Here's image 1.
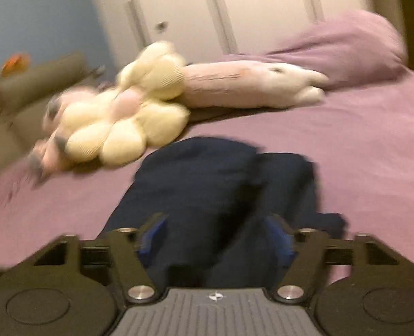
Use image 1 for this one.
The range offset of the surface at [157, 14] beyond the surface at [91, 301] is one hundred ninety-nine centimetres.
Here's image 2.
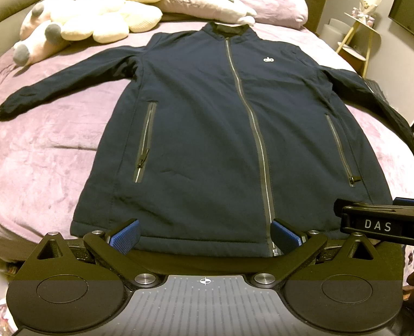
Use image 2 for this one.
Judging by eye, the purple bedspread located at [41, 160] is twenty-eight centimetres from the camera.
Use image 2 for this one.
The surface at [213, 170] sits twenty-seven centimetres from the camera.
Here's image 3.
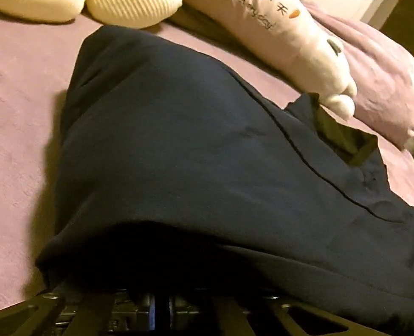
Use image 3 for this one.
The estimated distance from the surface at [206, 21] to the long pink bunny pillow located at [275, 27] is thirteen centimetres.
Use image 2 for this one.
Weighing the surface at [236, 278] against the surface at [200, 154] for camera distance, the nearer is the surface at [236, 278].
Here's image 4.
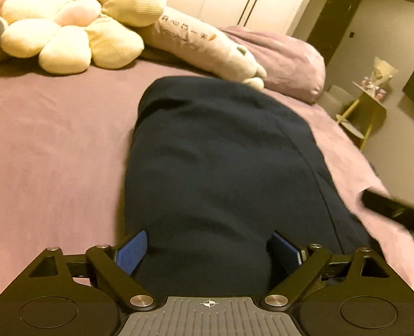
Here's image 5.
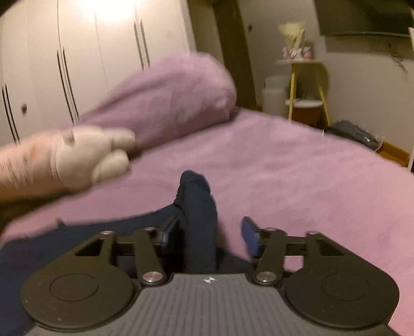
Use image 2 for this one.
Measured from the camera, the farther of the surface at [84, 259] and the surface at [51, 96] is the surface at [51, 96].
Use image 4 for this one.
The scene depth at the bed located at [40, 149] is twenty-six centimetres.
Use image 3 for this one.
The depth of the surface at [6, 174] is sixteen centimetres.
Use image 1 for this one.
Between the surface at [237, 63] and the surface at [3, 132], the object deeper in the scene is the surface at [3, 132].
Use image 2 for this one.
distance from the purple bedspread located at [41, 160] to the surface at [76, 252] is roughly thirty-two centimetres
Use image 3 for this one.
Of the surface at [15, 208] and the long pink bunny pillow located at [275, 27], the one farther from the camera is the long pink bunny pillow located at [275, 27].
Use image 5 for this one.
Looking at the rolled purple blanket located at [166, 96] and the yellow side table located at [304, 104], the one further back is the yellow side table.
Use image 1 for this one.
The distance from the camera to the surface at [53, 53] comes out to one hundred seventy-six centimetres.
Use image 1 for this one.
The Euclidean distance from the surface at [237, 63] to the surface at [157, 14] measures one hundred eighty centimetres.
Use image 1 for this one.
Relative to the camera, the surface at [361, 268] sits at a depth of six centimetres.
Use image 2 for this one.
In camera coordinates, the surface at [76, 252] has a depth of eight centimetres.
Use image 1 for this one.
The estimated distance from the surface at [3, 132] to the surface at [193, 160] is one hundred forty-six centimetres.
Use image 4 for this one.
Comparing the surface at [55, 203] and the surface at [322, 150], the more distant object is the surface at [322, 150].
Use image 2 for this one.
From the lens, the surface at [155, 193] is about twenty-five centimetres away.
